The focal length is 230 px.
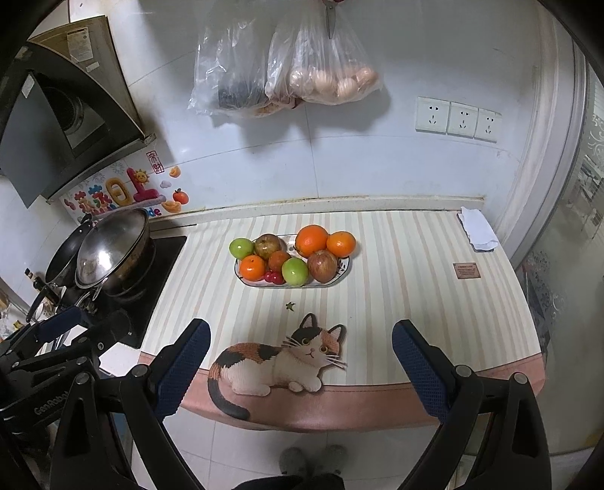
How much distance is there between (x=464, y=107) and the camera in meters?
0.376

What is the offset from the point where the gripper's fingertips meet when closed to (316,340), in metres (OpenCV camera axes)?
(0.032, 0.132, 0.313)

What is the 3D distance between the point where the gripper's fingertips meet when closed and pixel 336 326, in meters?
0.352

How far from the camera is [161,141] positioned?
0.524 meters

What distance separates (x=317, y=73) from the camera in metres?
0.329

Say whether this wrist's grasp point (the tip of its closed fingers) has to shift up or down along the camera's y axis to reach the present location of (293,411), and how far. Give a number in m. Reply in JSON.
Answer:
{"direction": "down", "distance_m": 0.245}

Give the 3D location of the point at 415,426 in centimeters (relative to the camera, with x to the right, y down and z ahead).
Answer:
(21.7, 32.3, 31.1)

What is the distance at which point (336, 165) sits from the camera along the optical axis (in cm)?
57.8

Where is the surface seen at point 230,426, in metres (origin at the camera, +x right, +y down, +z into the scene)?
(-0.363, 0.891, 0.933)

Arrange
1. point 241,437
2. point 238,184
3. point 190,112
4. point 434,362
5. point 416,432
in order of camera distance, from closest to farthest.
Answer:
1. point 434,362
2. point 190,112
3. point 238,184
4. point 416,432
5. point 241,437

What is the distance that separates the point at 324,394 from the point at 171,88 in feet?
2.496

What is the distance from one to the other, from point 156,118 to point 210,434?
4.595ft

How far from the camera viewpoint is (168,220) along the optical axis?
75.5 centimetres

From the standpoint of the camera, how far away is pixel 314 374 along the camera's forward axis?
1.301 ft

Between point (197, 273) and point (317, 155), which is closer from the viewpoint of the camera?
point (317, 155)

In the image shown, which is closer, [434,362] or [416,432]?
[434,362]

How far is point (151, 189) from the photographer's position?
660 mm

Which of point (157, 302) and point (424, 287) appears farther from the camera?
point (157, 302)

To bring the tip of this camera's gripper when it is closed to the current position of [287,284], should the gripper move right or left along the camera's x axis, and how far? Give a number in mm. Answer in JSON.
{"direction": "left", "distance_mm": 31}

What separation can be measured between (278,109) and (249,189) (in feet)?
0.904

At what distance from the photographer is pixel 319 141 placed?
1.735 ft

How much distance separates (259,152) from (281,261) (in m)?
0.293

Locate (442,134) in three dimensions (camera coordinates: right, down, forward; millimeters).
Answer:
(361, -309, 454)

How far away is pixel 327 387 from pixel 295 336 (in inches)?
4.99

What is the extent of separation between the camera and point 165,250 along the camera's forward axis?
0.692 m

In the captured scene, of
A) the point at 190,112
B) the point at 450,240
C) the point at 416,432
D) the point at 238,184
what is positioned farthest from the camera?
the point at 416,432

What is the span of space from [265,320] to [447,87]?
689 mm
